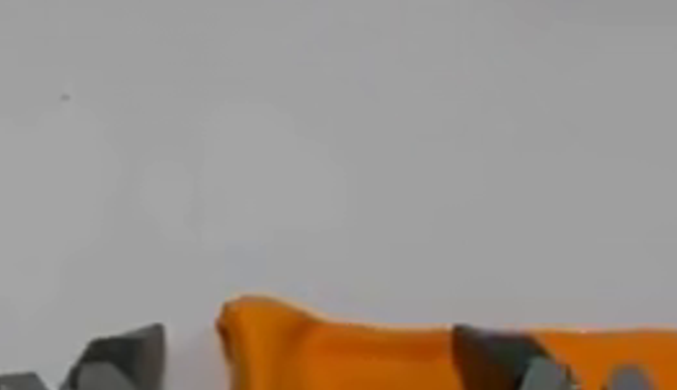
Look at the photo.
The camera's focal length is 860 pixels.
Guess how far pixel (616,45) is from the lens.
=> 40.6 cm
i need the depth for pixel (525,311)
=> 26.1 cm
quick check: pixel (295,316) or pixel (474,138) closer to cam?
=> pixel (295,316)
